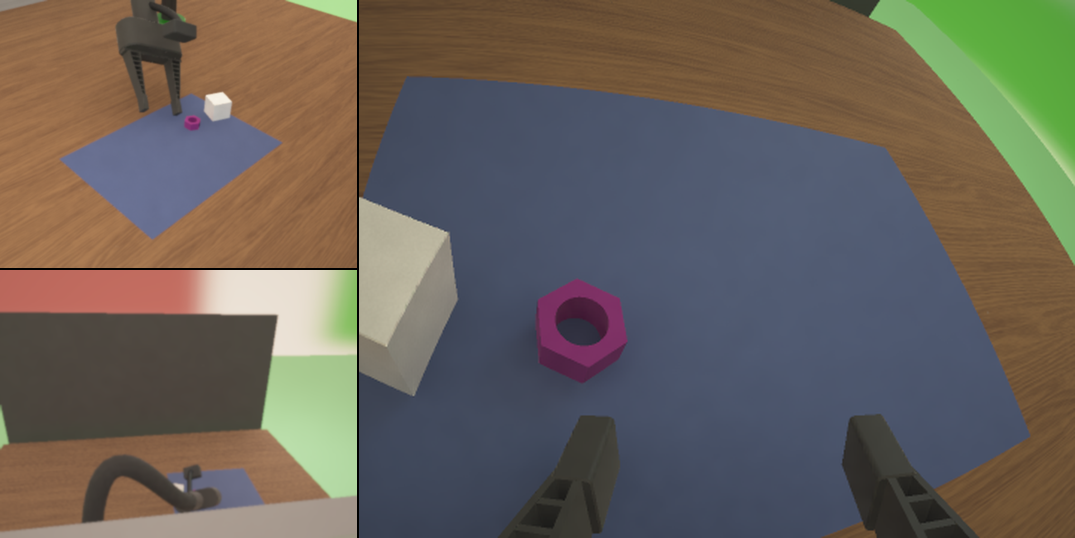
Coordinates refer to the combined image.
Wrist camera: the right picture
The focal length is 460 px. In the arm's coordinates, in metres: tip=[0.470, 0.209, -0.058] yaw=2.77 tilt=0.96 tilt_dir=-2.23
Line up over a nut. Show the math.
Nut: pixel (590, 311)
Going straight down, the gripper lands at: (703, 462)
Gap right in the picture ≈ -0.042 m
Gap up in the picture ≈ 0.041 m
Picture right, in the arm's axes = (cos(yaw), sin(yaw)) = (cos(2.77), sin(2.77)) = (-0.932, 0.363)
Picture up, in the arm's axes = (-sin(yaw), cos(yaw)) = (-0.363, -0.932)
Move = gap right × picture right + gap up × picture up = -0.042 × (-0.932, 0.363) + 0.041 × (-0.363, -0.932) = (0.024, -0.053) m
Target = tip + move = (0.470, 0.209) + (0.024, -0.053) = (0.494, 0.156) m
Length of the move = √(0.024² + (-0.053)²) = 0.058 m
Already lined up (within 0.02 m)? 0.058 ≥ 0.02, so no
